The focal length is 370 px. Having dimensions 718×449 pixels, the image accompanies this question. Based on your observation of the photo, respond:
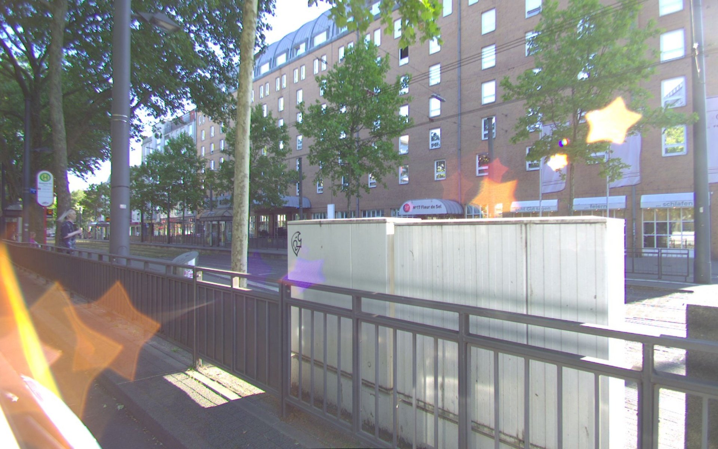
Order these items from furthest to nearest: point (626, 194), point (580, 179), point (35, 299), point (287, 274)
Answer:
point (580, 179) > point (626, 194) > point (287, 274) > point (35, 299)

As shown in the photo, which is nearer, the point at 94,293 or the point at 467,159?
the point at 94,293

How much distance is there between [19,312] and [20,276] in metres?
5.82

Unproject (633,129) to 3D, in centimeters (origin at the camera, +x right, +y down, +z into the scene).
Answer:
(986, -321, 1315)

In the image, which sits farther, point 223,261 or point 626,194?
point 626,194

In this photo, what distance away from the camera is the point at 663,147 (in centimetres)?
2227

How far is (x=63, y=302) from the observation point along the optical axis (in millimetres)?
7222

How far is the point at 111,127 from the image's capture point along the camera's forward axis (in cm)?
601

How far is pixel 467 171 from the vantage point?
30.5 m

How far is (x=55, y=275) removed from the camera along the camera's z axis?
8553 millimetres

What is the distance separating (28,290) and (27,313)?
9.23ft

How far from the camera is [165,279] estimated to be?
34.7ft

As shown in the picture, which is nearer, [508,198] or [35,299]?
[35,299]

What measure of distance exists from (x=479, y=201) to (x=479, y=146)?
14.1 feet

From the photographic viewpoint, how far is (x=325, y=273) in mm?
14320

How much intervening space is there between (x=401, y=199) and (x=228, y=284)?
2658 cm

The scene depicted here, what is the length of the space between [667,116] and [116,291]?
591 inches

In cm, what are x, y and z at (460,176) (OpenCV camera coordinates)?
(886, -376, 3093)

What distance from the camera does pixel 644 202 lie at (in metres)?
22.4

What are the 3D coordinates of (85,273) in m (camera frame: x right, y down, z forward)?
(-4.79, 0.88, 6.67)

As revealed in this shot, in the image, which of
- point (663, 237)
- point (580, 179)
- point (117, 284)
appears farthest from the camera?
point (663, 237)

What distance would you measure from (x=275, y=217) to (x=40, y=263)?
39800 millimetres

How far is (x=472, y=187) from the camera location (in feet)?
99.1
